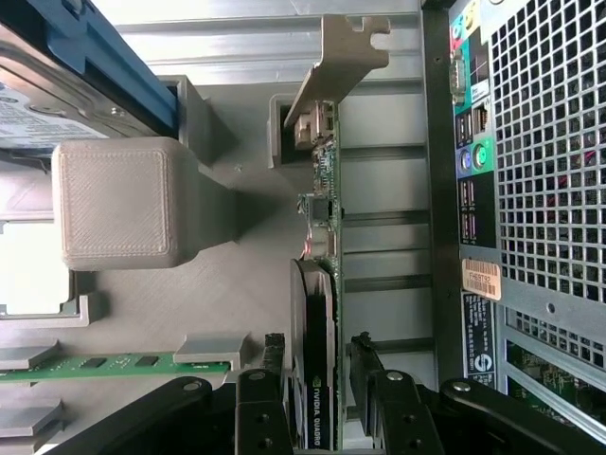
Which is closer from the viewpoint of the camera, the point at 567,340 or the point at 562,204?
the point at 562,204

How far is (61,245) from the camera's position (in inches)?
3.12

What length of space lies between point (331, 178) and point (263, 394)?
0.085 metres

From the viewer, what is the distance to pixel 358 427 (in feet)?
0.752

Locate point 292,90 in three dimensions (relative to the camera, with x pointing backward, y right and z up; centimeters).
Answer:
(-22.0, -0.6, 8.4)

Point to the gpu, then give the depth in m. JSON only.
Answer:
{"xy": [321, 237], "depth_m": 0.151}

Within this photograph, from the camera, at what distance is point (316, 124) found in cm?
14.2

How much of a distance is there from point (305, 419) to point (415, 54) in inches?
8.19

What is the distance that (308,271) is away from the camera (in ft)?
0.495

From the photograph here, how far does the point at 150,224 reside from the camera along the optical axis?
0.079 metres

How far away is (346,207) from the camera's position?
226 mm

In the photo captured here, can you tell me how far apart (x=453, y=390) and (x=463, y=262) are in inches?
4.74

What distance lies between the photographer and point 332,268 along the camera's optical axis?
0.147m

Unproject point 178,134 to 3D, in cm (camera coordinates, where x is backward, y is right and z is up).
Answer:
(-18.2, -6.0, 4.8)

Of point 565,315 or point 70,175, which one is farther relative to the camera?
point 565,315

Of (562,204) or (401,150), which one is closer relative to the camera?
(562,204)

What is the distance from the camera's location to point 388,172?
0.226 m

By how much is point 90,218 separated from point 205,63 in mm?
173
